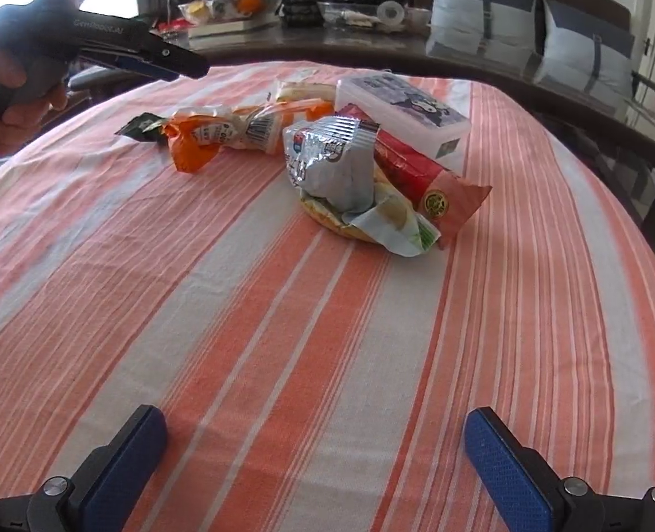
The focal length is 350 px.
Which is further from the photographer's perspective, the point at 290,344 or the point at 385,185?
the point at 385,185

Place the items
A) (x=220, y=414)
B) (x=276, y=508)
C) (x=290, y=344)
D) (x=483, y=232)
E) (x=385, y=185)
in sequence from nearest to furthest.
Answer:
1. (x=276, y=508)
2. (x=220, y=414)
3. (x=290, y=344)
4. (x=385, y=185)
5. (x=483, y=232)

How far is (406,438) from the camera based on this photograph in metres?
0.10

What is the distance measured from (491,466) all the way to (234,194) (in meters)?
0.18

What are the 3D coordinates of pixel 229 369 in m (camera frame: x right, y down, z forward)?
(-0.035, 0.036, 0.118)

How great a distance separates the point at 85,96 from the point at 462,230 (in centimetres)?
102.2

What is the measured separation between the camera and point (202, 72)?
21.1cm

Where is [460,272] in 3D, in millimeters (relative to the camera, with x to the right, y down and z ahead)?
(61, 2, 155)

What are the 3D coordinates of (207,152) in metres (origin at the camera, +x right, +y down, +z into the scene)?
(-0.076, -0.075, 0.211)

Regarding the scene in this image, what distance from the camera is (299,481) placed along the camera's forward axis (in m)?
0.09

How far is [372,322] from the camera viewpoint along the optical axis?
134mm

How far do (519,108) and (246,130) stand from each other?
311 mm

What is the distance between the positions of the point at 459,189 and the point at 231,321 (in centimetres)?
11.8

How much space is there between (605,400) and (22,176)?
1.509 ft

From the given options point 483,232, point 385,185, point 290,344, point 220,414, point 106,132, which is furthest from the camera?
point 106,132

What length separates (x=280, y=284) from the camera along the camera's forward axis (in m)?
0.15

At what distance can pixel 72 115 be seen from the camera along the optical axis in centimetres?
69.7

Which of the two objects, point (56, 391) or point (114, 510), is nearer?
point (114, 510)

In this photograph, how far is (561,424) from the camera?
0.10 meters

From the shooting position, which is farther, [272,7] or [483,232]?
[272,7]

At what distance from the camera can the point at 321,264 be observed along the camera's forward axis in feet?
0.51

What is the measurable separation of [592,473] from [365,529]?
8.4cm

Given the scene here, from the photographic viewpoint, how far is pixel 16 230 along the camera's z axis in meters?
0.18
